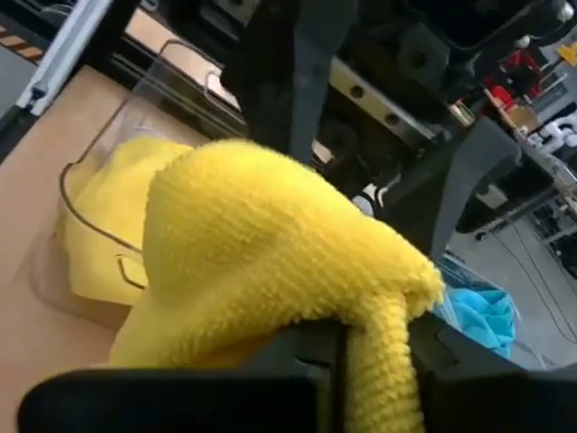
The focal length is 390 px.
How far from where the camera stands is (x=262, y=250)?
0.08 m

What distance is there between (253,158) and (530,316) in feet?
13.10

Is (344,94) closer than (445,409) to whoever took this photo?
No

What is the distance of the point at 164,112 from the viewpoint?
460mm

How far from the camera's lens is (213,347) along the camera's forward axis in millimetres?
84

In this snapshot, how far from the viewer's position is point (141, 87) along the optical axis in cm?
44.0

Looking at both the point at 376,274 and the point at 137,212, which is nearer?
the point at 376,274

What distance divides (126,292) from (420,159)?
20.1 cm

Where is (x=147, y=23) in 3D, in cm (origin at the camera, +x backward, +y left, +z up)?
(-53.4, 18.9, 25.9)

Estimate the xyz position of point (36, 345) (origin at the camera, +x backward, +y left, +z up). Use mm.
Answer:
(-252, 157, -81)

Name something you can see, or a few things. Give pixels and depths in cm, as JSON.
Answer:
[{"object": "yellow towel", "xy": [378, 318], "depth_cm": 7.1}]

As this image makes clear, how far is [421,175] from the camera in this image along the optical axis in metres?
0.14

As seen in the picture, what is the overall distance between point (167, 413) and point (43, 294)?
0.926 ft

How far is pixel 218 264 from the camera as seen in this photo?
85 mm

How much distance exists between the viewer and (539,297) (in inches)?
146.55

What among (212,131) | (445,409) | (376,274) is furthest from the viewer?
(212,131)

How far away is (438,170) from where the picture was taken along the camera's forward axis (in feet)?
0.45

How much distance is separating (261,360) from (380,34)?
0.466 feet
